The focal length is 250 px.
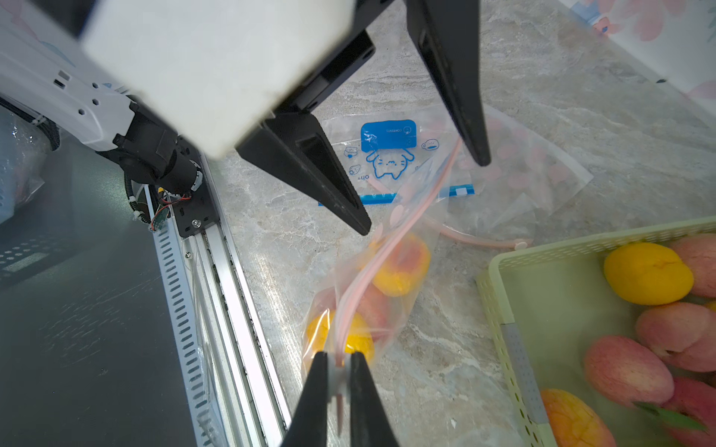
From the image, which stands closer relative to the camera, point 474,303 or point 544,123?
point 474,303

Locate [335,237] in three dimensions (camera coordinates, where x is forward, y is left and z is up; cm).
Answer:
(39.9, 1.1, -2.1)

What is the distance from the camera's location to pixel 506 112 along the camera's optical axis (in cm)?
42.1

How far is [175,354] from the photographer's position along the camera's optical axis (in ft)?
1.238

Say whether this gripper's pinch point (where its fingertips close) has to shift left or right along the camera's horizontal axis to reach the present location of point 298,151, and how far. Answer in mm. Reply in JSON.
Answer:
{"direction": "left", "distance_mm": 22}

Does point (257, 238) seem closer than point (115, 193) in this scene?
Yes

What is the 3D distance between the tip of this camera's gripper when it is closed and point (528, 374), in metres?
0.248

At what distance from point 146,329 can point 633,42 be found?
0.915 m

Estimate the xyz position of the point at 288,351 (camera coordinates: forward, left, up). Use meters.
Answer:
(0.359, 0.077, -0.171)

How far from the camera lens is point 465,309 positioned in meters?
0.342

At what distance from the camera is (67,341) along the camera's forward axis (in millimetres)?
406

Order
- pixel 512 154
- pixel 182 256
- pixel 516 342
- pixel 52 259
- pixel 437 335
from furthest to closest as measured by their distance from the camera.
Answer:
1. pixel 52 259
2. pixel 182 256
3. pixel 512 154
4. pixel 437 335
5. pixel 516 342

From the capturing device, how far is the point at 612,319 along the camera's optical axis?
31.5 centimetres

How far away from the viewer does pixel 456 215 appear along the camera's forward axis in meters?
0.380

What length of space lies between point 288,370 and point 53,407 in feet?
1.208

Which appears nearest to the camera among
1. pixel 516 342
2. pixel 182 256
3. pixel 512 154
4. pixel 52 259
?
pixel 516 342

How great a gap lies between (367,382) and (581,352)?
1.265 feet

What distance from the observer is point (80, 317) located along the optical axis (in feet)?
1.364

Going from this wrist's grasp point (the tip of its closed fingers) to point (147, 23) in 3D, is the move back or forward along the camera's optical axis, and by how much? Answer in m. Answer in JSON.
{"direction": "back", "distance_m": 0.050}

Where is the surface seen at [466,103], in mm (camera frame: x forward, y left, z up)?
(103, -51, 46)

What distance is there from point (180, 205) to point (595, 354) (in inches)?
24.08

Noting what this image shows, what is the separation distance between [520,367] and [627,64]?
513 mm

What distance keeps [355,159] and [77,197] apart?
21.70 inches

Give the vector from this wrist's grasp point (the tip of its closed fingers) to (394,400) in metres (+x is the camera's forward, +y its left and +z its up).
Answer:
(0.227, -0.067, -0.162)

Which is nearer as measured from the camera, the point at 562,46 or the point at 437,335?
the point at 437,335

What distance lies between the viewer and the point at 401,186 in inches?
15.96

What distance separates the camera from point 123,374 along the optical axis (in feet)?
1.242
